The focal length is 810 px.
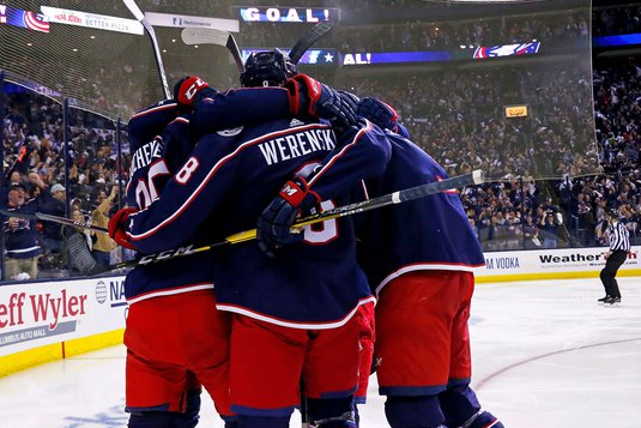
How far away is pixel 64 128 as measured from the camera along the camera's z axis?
6207 millimetres

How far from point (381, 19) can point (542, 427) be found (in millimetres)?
7697

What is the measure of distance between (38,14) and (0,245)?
62.3 inches

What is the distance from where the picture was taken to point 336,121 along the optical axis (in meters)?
1.88

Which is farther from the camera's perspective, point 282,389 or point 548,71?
point 548,71

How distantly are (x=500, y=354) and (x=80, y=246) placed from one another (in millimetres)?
3765

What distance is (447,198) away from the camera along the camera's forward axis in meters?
2.04

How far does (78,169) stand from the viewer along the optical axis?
627 centimetres

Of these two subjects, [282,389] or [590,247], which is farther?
[590,247]

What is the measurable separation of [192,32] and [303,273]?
15.6 feet

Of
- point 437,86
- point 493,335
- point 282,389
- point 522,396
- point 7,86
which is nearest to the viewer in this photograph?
point 282,389

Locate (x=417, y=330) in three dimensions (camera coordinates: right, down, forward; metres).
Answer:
(0.22, 0.27, 1.88)

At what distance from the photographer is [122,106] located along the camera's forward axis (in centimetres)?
613

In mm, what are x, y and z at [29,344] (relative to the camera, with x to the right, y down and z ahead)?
(-1965, 882, 5448)

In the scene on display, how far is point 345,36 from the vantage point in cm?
961

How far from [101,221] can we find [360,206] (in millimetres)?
5088

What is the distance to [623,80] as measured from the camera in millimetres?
22139

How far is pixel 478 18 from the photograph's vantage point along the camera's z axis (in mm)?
10648

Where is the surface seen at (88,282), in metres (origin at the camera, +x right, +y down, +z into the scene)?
(-1.80, 0.53, 6.27)

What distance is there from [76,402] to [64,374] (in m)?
1.02

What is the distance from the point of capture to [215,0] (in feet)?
22.7

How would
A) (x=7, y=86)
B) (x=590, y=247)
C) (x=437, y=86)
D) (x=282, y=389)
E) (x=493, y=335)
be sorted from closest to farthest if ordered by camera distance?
(x=282, y=389) < (x=7, y=86) < (x=493, y=335) < (x=437, y=86) < (x=590, y=247)
